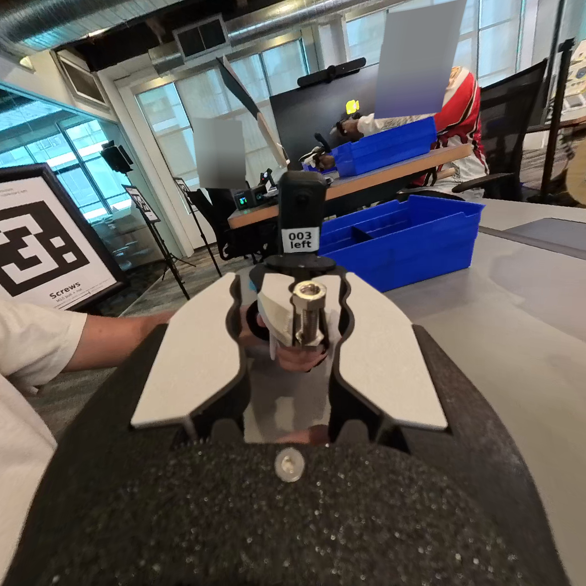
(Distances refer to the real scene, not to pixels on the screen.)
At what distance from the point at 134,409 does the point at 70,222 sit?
71.4cm

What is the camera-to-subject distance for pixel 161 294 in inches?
130.91

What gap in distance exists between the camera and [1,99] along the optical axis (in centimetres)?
287.4

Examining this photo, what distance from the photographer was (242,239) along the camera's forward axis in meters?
2.235

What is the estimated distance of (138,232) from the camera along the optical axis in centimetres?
415.8

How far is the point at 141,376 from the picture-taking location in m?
0.071

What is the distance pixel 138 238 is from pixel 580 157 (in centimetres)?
494.9

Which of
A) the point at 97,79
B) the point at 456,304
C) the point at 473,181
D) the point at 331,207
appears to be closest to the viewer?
the point at 456,304

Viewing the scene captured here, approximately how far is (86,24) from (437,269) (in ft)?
13.035

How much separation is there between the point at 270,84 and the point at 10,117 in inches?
140.20

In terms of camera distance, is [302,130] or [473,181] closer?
[473,181]

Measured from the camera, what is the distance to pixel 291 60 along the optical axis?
397.7cm

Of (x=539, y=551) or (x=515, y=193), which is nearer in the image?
(x=539, y=551)

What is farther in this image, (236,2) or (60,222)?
(236,2)

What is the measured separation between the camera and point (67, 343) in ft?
1.230

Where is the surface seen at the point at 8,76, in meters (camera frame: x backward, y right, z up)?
(-2.405, -2.767, 2.109)

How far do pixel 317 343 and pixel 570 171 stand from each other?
1.167 feet

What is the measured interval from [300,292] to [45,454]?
41.1cm

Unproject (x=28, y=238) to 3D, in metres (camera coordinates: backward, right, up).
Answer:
(-0.506, -0.541, 0.111)

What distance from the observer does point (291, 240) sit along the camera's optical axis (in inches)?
10.52

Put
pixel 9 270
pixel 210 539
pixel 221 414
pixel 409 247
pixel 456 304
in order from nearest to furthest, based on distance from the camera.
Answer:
pixel 210 539 < pixel 221 414 < pixel 456 304 < pixel 409 247 < pixel 9 270

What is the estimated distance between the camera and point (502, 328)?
0.289m

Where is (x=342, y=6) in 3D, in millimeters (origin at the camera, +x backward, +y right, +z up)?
(-3385, 676, 3910)
